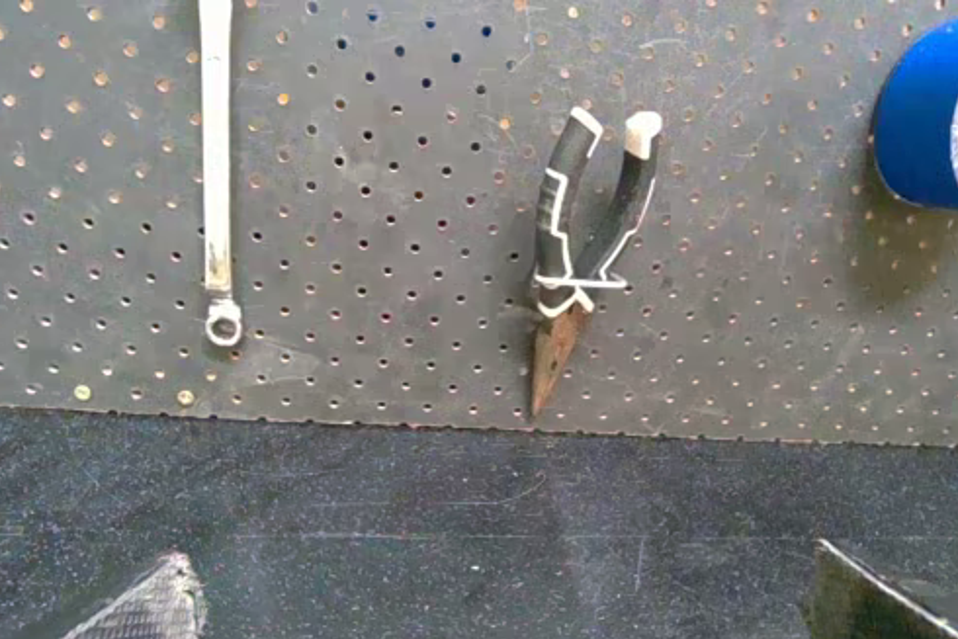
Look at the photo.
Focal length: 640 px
- measured fingertip distance to the pegboard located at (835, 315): 13.6 inches
- the blue tape roll L-R distance from jaws: right by 7.7 inches
- the pliers L-R distance from jaws: right by 1.2 inches
- Fingers up or down in cam image for the blue tape roll: up
- the pliers forward offset from fingertips along the approach axis: 9.2 inches
- the wrench distance (gripper tips): 11.0 inches
- the blue tape roll forward separation from the fingertips along the approach axis: 10.4 inches
